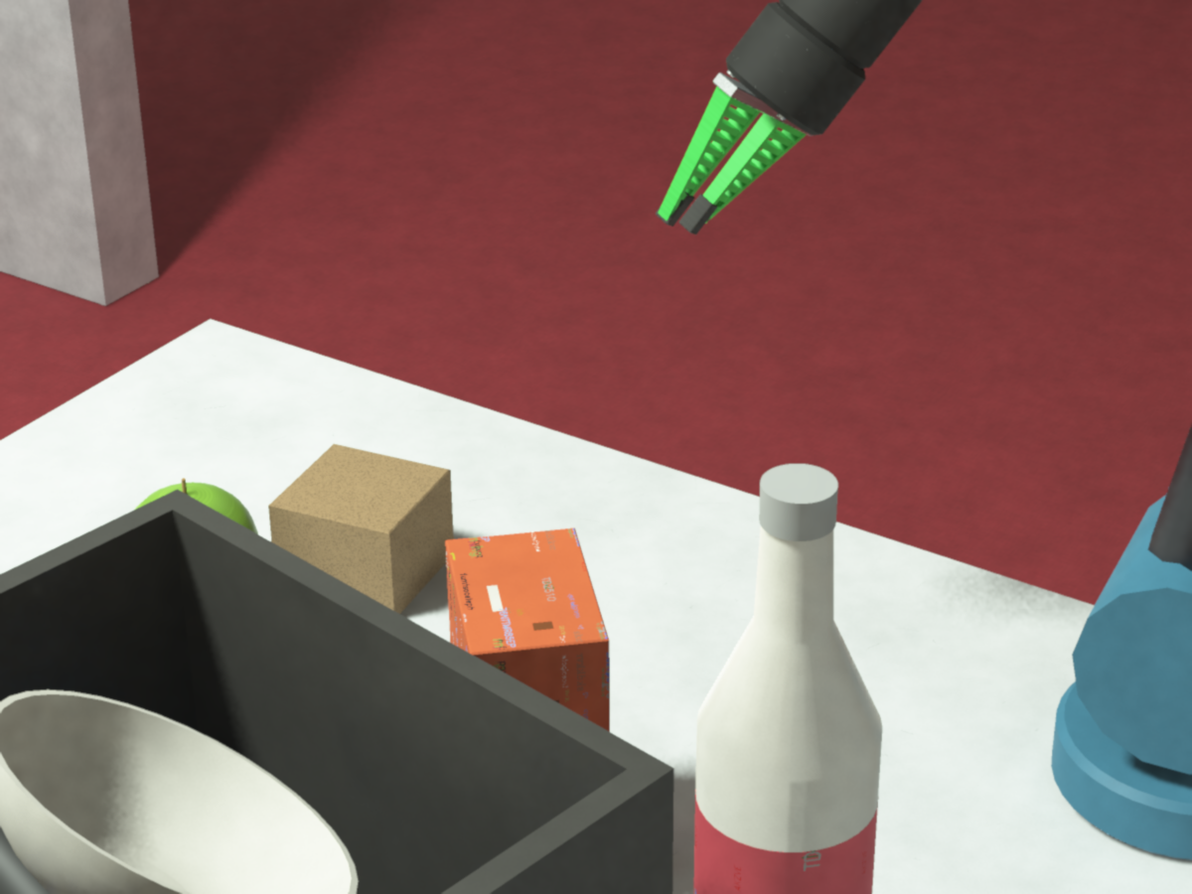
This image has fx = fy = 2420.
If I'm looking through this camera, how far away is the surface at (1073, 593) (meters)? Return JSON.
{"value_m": 2.63}
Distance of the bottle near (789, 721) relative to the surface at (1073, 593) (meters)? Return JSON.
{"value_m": 1.73}
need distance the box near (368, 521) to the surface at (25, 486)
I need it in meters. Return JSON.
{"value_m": 0.28}
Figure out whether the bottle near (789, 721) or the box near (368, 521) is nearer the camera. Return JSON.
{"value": "bottle"}
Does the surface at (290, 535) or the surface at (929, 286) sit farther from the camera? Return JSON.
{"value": "surface at (929, 286)"}
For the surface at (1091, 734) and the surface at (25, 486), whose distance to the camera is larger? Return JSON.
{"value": "surface at (25, 486)"}
